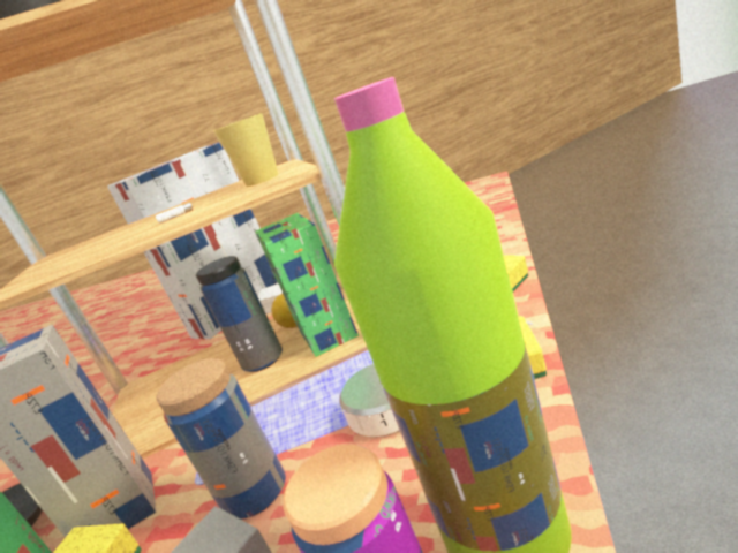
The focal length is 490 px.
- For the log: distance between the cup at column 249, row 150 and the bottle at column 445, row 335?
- 45.9cm
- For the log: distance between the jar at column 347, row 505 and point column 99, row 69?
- 267.3cm
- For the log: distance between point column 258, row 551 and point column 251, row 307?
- 33.0cm
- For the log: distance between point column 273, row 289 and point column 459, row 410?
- 65.4cm
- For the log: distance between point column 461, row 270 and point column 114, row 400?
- 70.5cm
